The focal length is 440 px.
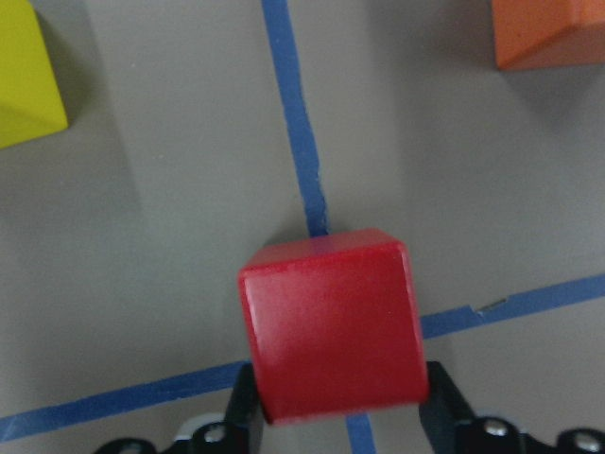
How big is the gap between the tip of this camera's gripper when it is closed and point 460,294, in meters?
0.064

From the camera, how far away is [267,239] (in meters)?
0.176

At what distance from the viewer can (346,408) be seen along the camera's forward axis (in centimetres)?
13.2

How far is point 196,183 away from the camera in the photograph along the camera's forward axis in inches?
6.82

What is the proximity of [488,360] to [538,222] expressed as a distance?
0.201 feet

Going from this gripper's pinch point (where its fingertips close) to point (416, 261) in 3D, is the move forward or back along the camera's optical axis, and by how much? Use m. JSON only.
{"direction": "forward", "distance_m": 0.019}

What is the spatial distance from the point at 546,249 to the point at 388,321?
0.309ft

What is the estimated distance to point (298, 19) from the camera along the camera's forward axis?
0.171 metres

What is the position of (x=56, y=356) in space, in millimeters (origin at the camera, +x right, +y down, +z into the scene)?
(-99, 51, 175)

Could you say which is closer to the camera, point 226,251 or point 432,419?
point 432,419

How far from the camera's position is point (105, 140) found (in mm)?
170

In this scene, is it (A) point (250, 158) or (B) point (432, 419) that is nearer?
(B) point (432, 419)

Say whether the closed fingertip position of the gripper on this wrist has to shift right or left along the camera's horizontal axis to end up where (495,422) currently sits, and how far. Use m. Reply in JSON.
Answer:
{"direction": "right", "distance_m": 0.035}

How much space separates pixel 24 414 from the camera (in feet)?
0.576

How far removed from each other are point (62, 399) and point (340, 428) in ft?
0.373

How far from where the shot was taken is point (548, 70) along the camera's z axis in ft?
0.582

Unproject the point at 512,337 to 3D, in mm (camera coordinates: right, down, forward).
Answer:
(87, 46, 184)

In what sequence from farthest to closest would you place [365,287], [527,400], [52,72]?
[527,400], [52,72], [365,287]

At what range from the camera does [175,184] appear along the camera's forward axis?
0.173 metres

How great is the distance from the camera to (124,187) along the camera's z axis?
172 millimetres

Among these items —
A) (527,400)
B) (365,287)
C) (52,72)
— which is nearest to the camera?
(365,287)

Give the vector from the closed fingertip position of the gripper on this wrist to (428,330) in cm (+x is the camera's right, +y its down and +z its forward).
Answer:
(3.9, -1.5, 2.2)

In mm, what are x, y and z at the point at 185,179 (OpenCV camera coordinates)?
(-47, -20, 173)

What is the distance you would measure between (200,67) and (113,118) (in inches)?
1.53

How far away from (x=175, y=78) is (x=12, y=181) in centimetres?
7.4

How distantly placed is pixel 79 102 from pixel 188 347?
0.105 meters

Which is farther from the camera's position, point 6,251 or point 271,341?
point 6,251
